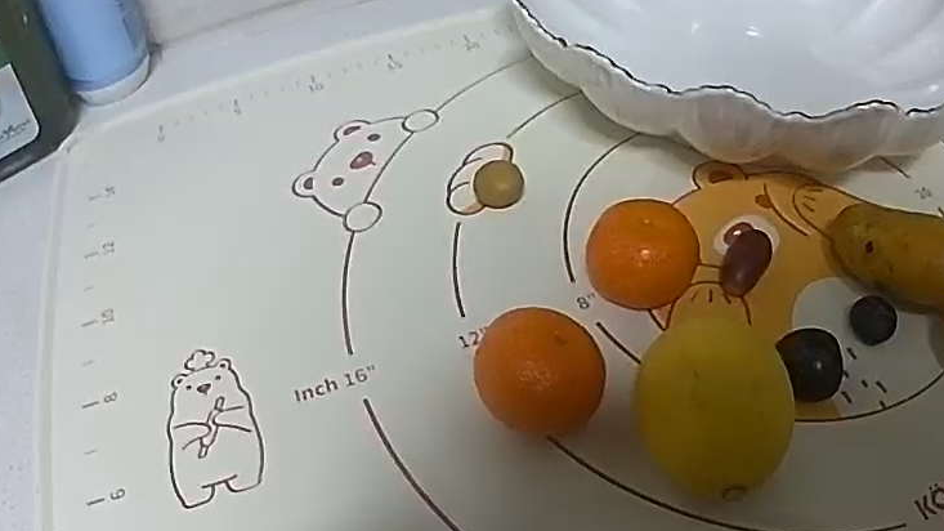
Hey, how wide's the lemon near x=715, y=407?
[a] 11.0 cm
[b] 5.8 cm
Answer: b
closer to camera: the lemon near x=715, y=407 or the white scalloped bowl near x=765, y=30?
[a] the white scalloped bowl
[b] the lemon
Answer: b
